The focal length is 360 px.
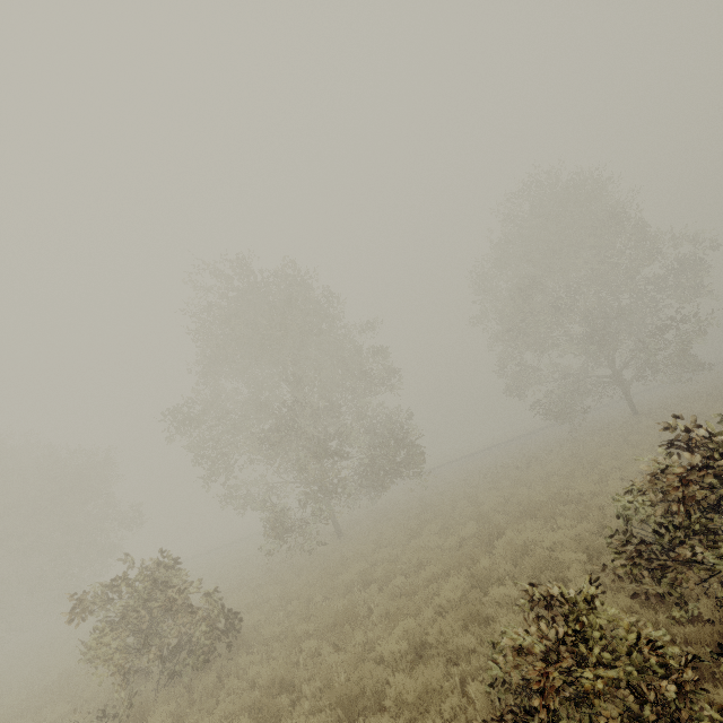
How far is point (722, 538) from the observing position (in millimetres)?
4793

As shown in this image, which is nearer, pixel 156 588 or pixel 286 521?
pixel 156 588

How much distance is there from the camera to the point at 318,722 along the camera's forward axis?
5.82 m

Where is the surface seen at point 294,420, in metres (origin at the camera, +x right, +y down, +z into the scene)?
(-3.29, 2.90, 17.70)

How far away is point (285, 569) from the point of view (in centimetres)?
1723

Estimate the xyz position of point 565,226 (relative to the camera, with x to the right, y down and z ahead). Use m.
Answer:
(13.75, -9.10, 24.38)

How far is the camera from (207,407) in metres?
21.6

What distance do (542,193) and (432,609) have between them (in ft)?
87.6

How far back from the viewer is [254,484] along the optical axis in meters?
23.1

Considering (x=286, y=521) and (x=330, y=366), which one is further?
(x=330, y=366)

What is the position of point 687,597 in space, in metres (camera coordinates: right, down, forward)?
(5.24, 3.79, 5.82)

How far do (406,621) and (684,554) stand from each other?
17.1ft

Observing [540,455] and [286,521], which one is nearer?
[286,521]

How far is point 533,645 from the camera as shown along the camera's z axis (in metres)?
3.31

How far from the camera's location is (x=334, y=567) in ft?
46.7

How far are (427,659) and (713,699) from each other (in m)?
4.52

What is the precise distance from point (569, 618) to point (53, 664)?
21.5 m

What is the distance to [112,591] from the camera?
9094mm

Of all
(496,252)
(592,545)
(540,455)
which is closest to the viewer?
(592,545)

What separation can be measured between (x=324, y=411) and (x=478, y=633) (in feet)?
47.7

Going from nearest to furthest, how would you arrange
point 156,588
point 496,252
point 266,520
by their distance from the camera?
point 156,588, point 266,520, point 496,252

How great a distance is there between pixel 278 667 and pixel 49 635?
2670 centimetres
